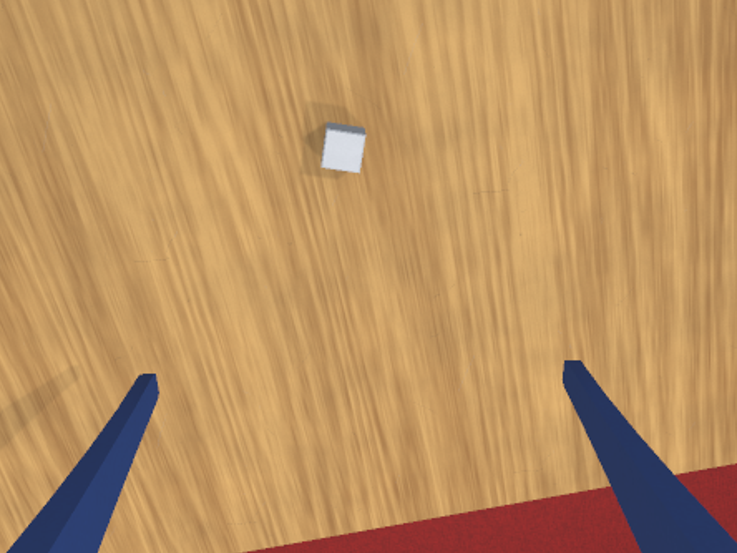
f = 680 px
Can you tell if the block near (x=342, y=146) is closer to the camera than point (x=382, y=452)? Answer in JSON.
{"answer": true}

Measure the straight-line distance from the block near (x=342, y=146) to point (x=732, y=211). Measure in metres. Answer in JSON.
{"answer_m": 0.276}

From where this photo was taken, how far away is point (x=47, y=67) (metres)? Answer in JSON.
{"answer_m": 0.414}

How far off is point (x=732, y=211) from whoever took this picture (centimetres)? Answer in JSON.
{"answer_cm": 47.2}

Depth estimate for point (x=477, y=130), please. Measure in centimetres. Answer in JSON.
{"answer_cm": 44.2}

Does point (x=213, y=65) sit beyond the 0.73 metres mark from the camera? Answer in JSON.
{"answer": false}

